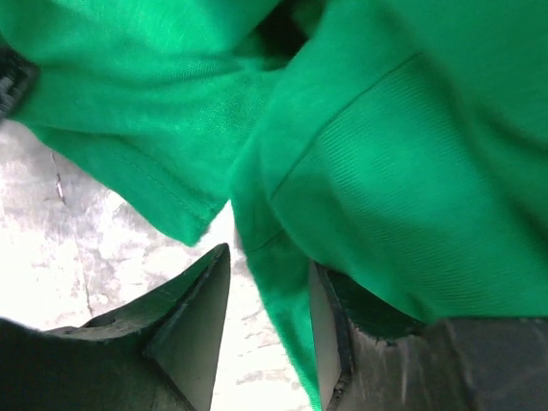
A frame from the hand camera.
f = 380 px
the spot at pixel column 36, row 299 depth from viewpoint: 191 millimetres
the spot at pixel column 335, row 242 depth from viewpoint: 106 millimetres
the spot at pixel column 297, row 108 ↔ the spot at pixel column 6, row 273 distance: 178 millimetres
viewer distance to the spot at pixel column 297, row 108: 91 millimetres
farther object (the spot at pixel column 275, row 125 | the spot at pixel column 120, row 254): The spot at pixel column 120, row 254
